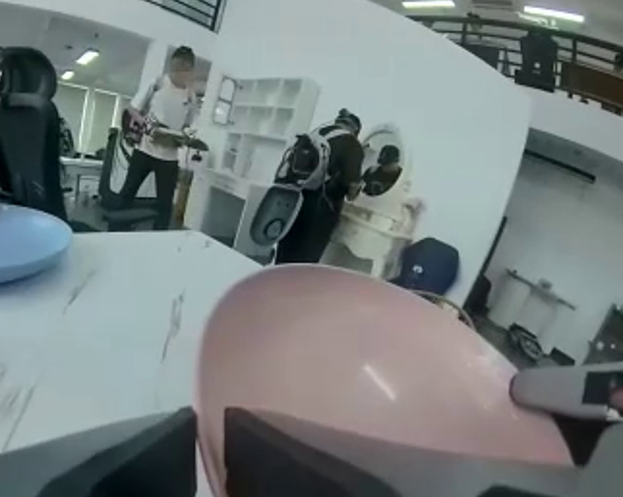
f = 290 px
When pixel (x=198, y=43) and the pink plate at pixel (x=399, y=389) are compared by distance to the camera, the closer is the pink plate at pixel (x=399, y=389).
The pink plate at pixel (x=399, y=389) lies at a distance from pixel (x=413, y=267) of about 2221 mm.
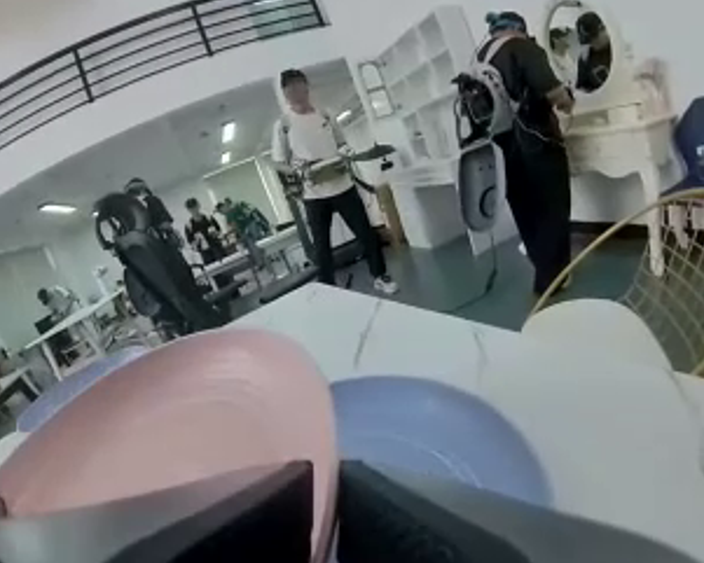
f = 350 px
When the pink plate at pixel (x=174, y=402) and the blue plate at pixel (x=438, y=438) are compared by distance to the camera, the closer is the pink plate.
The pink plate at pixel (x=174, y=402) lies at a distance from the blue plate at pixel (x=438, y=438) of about 169 mm.
